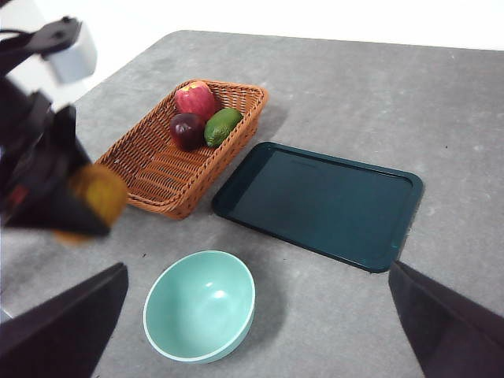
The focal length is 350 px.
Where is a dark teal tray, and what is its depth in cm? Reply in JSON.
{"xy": [347, 210], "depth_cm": 47.0}
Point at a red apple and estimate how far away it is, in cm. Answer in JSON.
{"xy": [193, 98], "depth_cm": 60.8}
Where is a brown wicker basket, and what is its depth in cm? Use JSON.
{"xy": [167, 179], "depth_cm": 57.6}
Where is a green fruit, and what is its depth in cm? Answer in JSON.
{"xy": [226, 118], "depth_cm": 57.4}
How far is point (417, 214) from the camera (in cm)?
45.0
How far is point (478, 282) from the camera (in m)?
0.379
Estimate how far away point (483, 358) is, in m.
0.078
